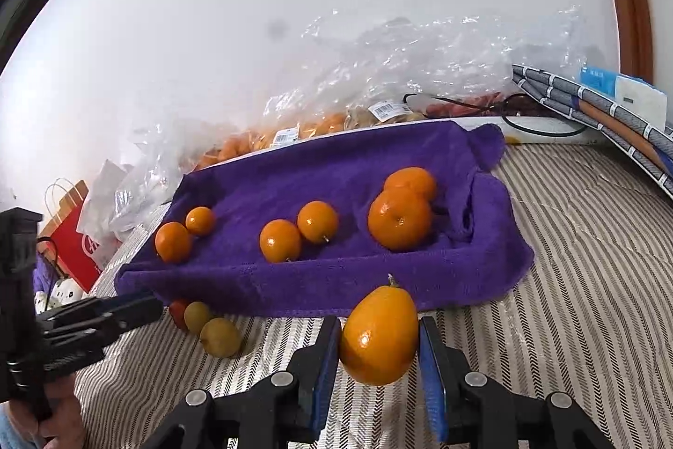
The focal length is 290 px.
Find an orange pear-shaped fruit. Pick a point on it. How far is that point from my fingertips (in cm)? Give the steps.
Where the fingertips would meet: at (380, 330), depth ≈ 12.9 cm
Orange pear-shaped fruit: at (380, 335), depth ≈ 10.1 cm
Ahead = object depth - fingertip depth = 10.1 - 12.9 = -2.8 cm
Right of the fingertips ≈ 0.0 cm
Down from the fingertips ≈ -0.6 cm
Straight-line distance = √(ahead² + right² + down²) = √((-2.8)² + 0.0² + (-0.6)²) = 2.9 cm
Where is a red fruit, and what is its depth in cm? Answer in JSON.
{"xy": [176, 311], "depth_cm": 18.0}
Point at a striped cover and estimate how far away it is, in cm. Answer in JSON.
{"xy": [607, 307], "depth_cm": 13.0}
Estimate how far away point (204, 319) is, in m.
0.172
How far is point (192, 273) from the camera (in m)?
0.177
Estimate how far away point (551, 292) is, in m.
0.150
